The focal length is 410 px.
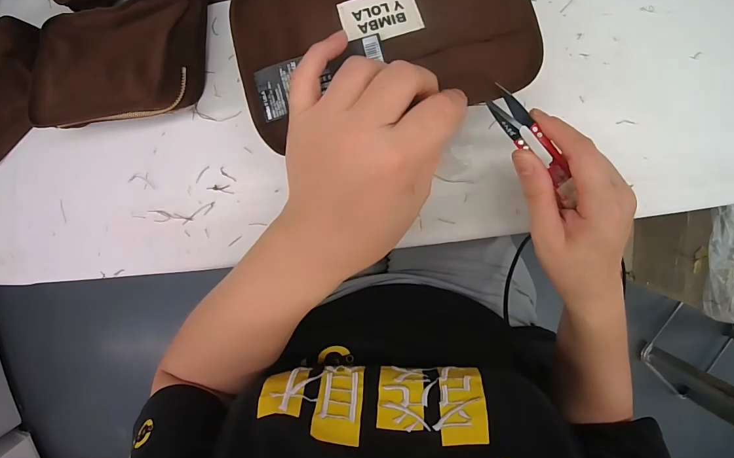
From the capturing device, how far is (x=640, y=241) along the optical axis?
0.68 meters

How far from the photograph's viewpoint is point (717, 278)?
0.41 metres

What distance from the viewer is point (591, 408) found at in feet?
0.94

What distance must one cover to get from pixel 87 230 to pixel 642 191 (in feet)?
1.82

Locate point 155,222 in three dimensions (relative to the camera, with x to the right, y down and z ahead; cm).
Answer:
(-20.1, -0.6, 34.3)

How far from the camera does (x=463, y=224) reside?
320mm

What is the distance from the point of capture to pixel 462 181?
322 millimetres

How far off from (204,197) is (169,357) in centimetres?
14.2

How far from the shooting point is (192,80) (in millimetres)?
313

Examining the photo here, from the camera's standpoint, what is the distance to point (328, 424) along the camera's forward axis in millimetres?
234

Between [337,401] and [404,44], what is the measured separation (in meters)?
0.23

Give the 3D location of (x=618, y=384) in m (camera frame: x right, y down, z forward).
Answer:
(0.221, 0.142, 0.291)

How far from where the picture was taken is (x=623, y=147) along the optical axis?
305 millimetres

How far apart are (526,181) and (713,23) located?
0.35 m

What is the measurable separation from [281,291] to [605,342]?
246mm

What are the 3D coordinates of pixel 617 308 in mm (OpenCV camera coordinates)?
(190, 62, 262)

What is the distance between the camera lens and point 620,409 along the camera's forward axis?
29.6 cm
